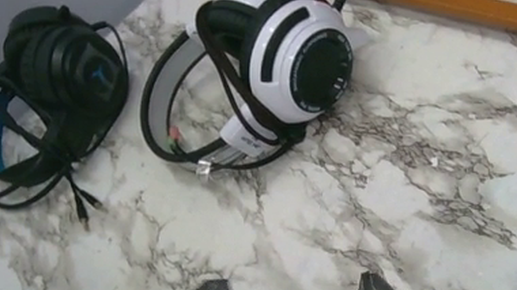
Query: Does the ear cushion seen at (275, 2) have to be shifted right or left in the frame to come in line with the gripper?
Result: Right
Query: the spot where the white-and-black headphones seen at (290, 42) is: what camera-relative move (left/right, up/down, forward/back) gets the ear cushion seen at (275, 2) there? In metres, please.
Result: 0.012m right, 0.035m down and 0.011m back
